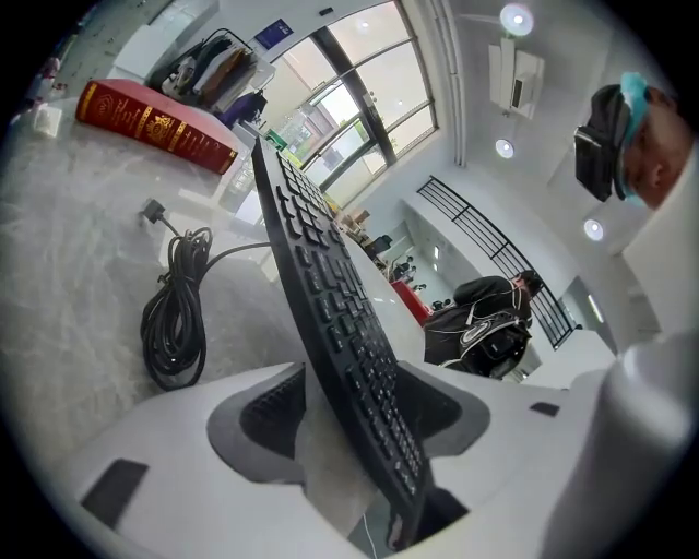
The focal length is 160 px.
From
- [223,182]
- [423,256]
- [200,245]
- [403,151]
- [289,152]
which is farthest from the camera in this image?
[423,256]

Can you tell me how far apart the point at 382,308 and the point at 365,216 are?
13.187 ft

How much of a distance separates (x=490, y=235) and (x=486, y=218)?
0.50m

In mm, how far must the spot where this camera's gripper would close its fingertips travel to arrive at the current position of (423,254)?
6407

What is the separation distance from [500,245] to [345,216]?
4200mm

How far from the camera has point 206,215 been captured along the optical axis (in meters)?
0.14

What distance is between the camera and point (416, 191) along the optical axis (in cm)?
475.9

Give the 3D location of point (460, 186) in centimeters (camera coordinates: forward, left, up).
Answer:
(417.6, -336.1, 298.4)

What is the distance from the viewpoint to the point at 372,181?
158.11 inches

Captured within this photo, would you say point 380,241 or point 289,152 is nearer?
point 289,152

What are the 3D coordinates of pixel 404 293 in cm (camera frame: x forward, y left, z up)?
(163.3, -53.3, -11.6)

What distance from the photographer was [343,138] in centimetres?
280.7

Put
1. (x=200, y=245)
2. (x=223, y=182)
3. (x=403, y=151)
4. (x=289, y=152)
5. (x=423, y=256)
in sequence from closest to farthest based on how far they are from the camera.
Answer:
(x=200, y=245), (x=223, y=182), (x=289, y=152), (x=403, y=151), (x=423, y=256)

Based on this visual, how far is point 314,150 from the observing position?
273.4 cm

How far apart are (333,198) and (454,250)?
3.53 meters

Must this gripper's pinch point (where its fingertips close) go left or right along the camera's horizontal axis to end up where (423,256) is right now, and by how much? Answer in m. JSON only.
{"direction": "right", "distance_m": 2.641}

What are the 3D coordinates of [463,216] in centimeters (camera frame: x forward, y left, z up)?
(405.3, -320.6, 188.0)

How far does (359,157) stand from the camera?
3361 millimetres

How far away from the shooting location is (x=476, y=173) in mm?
3972

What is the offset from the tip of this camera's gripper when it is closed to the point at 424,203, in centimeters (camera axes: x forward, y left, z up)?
(437.5, -216.6, 242.1)

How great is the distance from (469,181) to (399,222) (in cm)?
271.3

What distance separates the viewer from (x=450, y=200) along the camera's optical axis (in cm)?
427.0

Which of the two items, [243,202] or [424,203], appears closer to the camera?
[243,202]

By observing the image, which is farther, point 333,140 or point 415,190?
point 415,190

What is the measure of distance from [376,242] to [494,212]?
3.64 meters

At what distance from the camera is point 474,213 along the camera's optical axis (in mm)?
3917
